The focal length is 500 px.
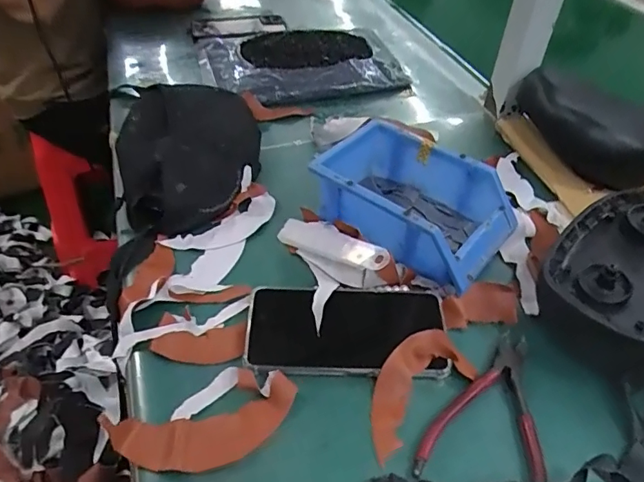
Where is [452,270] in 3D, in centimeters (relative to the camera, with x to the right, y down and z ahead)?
(11.4, 2.6, 44.1)

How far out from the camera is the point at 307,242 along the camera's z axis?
496 mm

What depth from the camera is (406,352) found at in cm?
40.0

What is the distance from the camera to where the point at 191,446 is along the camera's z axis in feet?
1.159

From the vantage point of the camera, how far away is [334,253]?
0.470 metres

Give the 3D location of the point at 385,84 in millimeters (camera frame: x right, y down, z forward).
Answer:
(98, -241, 771)

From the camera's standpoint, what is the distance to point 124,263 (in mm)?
483

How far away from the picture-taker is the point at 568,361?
41.7cm

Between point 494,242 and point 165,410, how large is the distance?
327mm

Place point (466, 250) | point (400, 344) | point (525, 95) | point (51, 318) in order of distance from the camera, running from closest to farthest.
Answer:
point (400, 344)
point (466, 250)
point (525, 95)
point (51, 318)

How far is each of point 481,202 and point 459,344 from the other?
0.160 m

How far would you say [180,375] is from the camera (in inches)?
15.59

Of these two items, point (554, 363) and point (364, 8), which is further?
point (364, 8)

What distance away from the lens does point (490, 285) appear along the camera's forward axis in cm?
44.9

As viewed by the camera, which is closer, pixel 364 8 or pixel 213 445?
pixel 213 445

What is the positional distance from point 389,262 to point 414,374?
95 millimetres

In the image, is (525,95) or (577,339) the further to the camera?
(525,95)

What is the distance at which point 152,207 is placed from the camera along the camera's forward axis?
51.6 cm

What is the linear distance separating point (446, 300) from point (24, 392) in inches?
32.66

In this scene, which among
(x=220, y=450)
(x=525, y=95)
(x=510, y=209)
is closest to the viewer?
(x=220, y=450)

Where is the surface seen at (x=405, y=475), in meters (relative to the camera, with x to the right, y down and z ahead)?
(0.058, 0.162, 0.345)

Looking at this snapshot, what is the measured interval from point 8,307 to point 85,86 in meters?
0.634

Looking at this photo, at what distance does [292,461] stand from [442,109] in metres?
0.560
